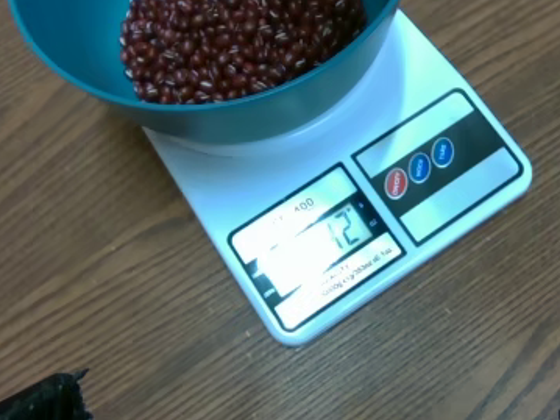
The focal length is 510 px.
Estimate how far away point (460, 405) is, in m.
0.232
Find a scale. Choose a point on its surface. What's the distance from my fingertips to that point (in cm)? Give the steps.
Where the fingertips would meet: pixel (329, 404), depth ≈ 9.5 cm
Scale: pixel (329, 205), depth ≈ 24.9 cm
Ahead = object depth - fingertip depth = 24.9 - 9.5 = 15.4 cm
Right of the fingertips ≈ -0.1 cm
Down from the fingertips ≈ -4.3 cm
Straight-line distance = √(ahead² + right² + down²) = √(15.4² + (-0.1)² + (-4.3)²) = 16.0 cm
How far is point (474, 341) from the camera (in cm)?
24.1
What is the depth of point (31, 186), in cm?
28.5
